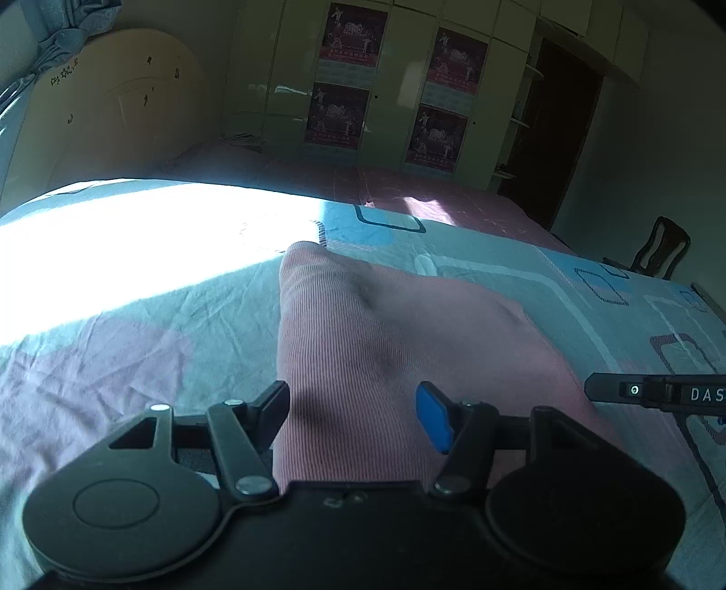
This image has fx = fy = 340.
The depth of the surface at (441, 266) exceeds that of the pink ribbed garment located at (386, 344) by 8.9 inches.
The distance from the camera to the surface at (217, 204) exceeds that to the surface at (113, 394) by 10.5 inches.
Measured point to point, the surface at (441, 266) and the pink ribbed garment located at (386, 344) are 10.1 inches apart.
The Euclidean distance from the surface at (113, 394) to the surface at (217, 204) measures 13.4 inches.
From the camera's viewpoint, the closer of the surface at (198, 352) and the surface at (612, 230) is the surface at (198, 352).
